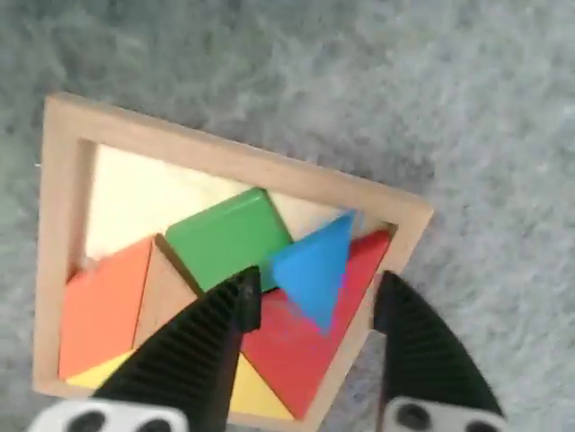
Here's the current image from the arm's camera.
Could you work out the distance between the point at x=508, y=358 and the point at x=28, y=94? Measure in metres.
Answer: 0.233
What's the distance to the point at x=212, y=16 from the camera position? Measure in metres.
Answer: 0.115
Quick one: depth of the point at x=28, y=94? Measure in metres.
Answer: 0.119
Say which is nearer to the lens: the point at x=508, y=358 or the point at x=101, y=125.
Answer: point at x=101, y=125
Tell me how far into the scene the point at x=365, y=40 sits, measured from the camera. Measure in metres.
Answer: 0.123
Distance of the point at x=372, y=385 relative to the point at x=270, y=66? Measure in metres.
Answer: 0.157
